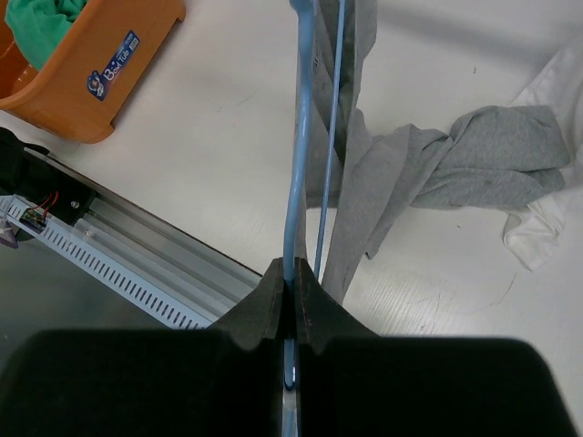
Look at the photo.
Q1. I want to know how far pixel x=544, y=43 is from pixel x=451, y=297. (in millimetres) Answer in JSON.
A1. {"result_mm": 400}

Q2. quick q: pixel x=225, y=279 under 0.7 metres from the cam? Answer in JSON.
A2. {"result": true}

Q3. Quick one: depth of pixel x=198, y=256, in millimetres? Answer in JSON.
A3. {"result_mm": 535}

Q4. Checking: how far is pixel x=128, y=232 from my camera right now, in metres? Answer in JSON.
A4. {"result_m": 0.57}

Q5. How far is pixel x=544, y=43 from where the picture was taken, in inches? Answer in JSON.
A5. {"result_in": 20}

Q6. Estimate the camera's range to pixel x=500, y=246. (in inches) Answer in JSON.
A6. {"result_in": 18}

